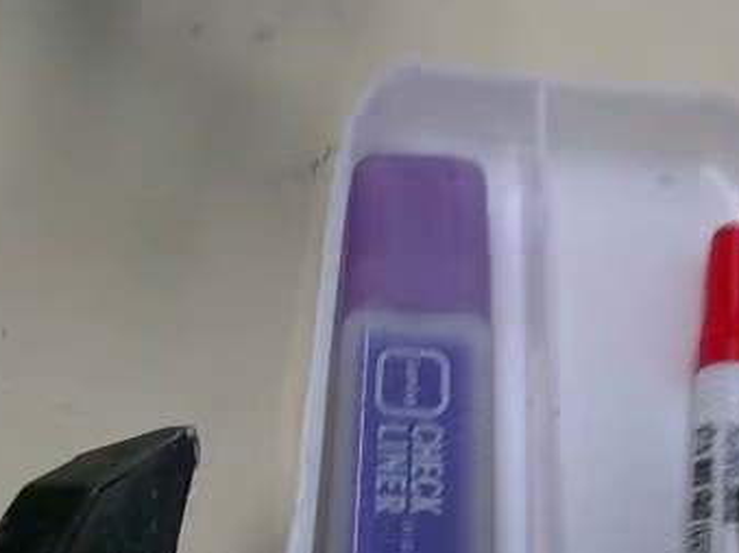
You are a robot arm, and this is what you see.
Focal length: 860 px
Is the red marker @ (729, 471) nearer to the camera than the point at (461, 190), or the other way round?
red marker @ (729, 471)
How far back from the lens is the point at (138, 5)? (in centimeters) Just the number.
20.5
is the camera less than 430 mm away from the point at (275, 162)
yes
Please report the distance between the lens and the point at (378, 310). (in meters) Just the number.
0.156
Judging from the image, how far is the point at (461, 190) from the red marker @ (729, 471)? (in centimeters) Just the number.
7.2
